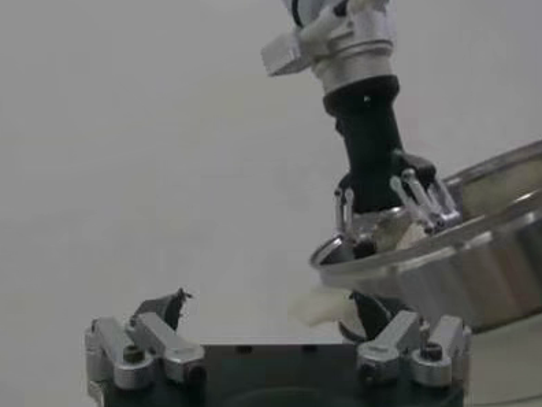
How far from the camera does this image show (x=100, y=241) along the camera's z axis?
2.091 ft

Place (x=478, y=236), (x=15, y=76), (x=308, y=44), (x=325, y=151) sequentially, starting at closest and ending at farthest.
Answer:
(x=478, y=236) < (x=308, y=44) < (x=15, y=76) < (x=325, y=151)

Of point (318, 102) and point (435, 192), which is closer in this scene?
point (435, 192)

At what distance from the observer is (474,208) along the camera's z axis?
0.521 m

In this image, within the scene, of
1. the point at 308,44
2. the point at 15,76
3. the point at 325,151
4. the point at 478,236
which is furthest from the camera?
the point at 325,151

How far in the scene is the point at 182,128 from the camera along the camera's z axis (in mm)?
680

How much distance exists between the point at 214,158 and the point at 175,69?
0.149 meters

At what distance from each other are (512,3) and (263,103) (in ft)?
1.734

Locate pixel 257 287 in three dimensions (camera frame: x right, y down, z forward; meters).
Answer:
(-0.021, 0.127, 0.690)

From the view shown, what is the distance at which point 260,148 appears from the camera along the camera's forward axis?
0.710 meters

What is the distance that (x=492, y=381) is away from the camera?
1.005 feet

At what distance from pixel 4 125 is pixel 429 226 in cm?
57.4

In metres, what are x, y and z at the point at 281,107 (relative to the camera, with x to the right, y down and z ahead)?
(0.015, -0.153, 0.726)

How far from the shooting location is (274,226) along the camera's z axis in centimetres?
70.5

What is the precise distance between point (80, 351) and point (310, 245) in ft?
1.218

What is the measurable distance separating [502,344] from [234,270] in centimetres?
43.4

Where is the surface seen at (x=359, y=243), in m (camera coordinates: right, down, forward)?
(0.082, 0.037, 0.431)

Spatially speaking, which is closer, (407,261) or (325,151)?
(407,261)

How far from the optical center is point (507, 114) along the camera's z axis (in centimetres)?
83.4

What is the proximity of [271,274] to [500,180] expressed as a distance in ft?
1.117

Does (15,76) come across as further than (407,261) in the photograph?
Yes

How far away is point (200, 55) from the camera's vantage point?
27.44 inches

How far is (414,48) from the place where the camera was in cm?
80.0
